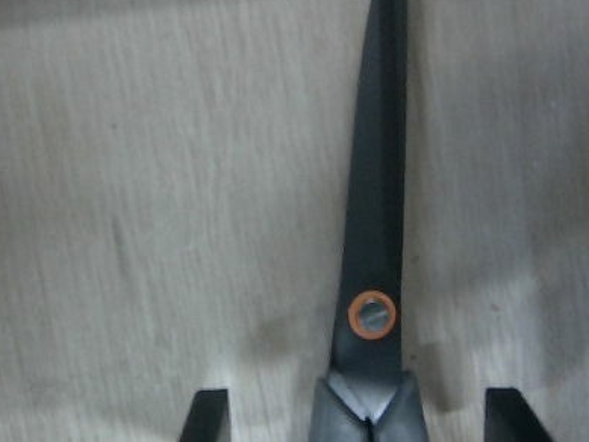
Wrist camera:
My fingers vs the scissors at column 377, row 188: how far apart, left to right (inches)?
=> 0.1 in right.
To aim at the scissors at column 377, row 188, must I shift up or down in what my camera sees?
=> Up.
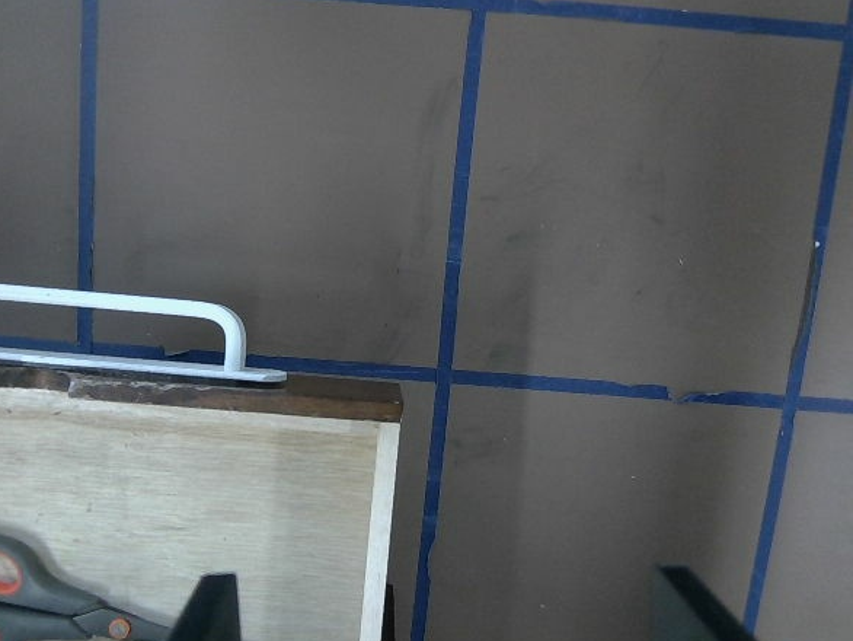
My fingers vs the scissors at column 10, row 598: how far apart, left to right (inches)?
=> 8.1 in left.
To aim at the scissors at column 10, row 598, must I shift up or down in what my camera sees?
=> Down.
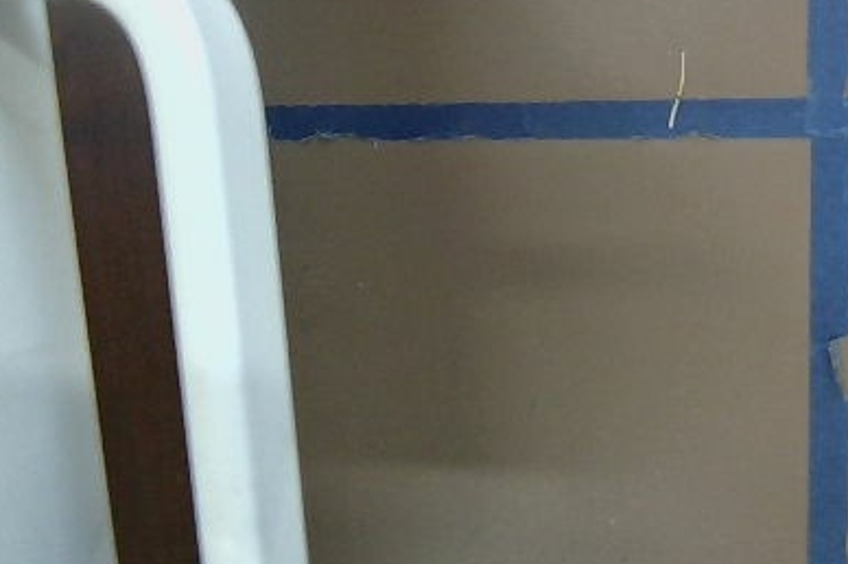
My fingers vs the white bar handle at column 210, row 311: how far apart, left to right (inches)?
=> 1.8 in left.
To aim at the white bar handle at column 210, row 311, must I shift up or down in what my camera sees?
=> Up.
